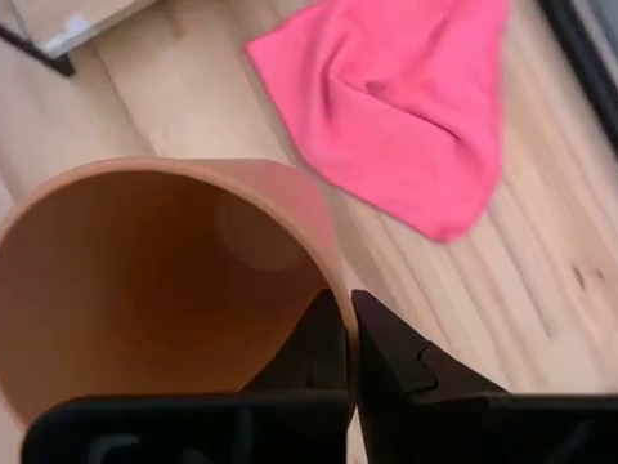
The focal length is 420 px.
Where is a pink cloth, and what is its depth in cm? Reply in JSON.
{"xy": [377, 68], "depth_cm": 37.5}
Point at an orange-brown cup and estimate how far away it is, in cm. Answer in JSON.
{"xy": [160, 262], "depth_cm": 15.5}
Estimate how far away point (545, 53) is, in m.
0.395
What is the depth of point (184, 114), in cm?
39.7
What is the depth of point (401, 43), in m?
0.379
